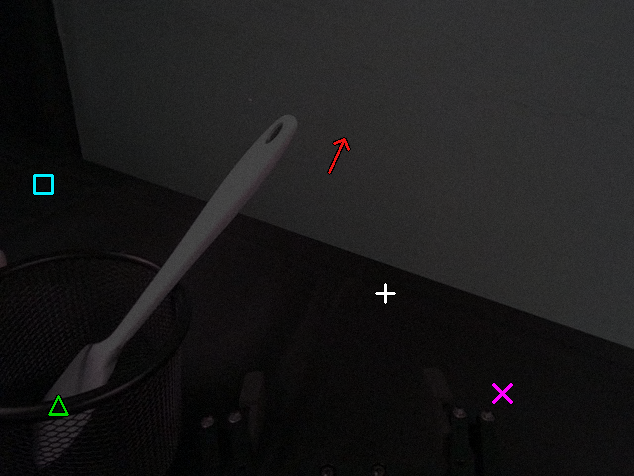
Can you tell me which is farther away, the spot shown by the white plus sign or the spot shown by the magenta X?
The spot shown by the white plus sign.
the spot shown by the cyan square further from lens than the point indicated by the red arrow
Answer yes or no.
No.
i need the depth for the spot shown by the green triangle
128 mm.
